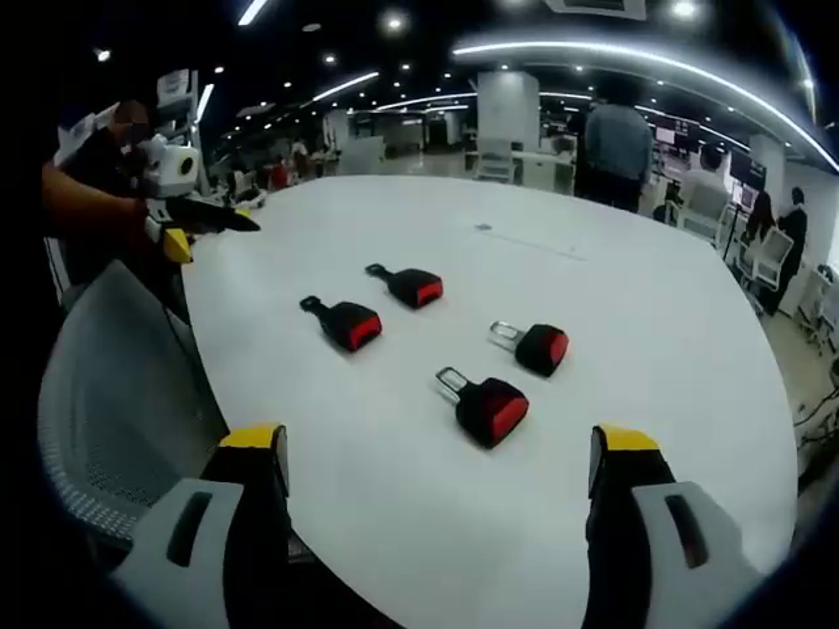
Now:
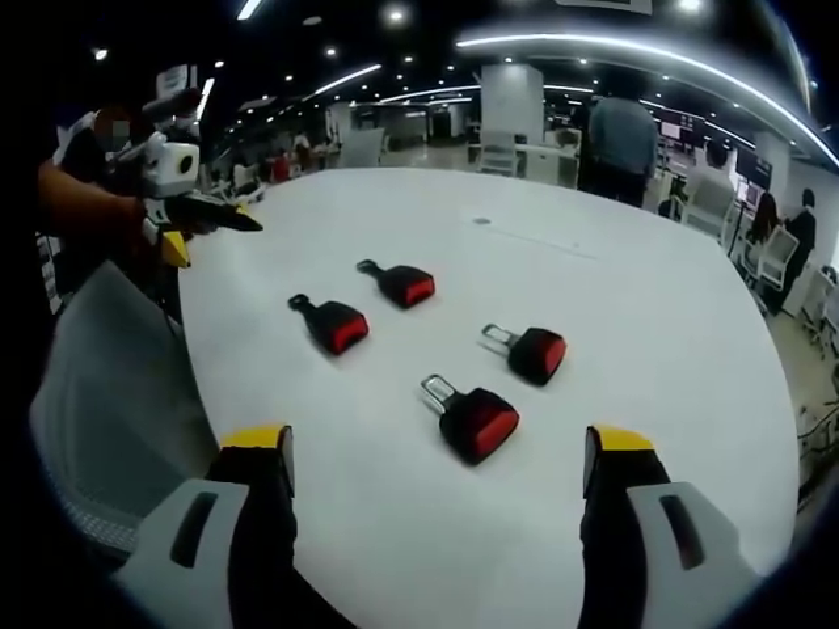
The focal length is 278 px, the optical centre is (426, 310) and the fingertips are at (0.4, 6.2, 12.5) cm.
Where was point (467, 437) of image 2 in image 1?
[482, 423]
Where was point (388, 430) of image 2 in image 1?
[405, 419]
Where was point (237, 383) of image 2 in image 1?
[252, 379]
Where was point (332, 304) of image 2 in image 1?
[345, 305]
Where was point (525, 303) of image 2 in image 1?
[527, 303]
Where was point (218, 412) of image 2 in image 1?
[232, 405]
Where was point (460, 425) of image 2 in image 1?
[474, 412]
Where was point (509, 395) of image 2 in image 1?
[519, 384]
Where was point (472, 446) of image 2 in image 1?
[487, 430]
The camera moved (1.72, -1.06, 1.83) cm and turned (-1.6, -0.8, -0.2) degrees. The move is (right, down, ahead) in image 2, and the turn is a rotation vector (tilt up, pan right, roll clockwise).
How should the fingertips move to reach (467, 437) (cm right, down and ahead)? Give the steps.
Match in image 1: (482, 423)
Lens distortion: too large to triangulate
Depth ≈ 18.4 cm
Right of the camera ≈ 3.0 cm
Down from the camera ≈ 9.2 cm
Offset = (right, down, depth) − fingertips = (3.0, 9.2, 18.4) − (0.4, 6.2, 12.5) = (2.6, 3.0, 5.9) cm
Between the fingers? no
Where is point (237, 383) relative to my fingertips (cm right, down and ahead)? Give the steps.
Match in image 1: (252, 379)
Lens distortion: too large to triangulate
Depth ≈ 26.1 cm
Right of the camera ≈ -22.0 cm
Down from the camera ≈ 8.5 cm
Offset = (right, down, depth) − fingertips = (-22.0, 8.5, 26.1) − (0.4, 6.2, 12.5) = (-22.4, 2.3, 13.6) cm
Between the fingers? no
